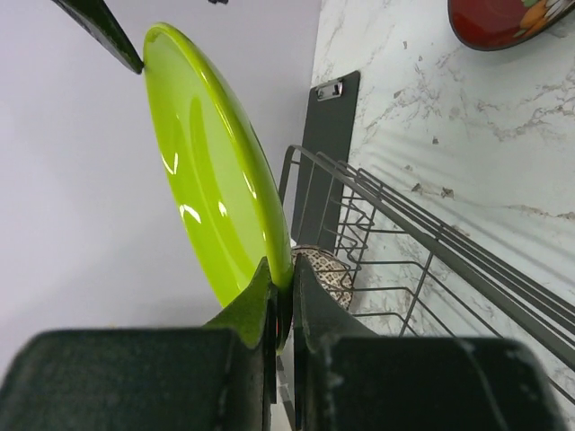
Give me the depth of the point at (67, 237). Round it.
Roughly 62 centimeters
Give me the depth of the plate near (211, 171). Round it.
Roughly 19 centimeters
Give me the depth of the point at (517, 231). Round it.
Roughly 26 centimeters
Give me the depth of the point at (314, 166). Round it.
Roughly 65 centimeters
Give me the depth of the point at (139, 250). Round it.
Roughly 67 centimeters
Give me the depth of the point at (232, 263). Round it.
Roughly 20 centimeters
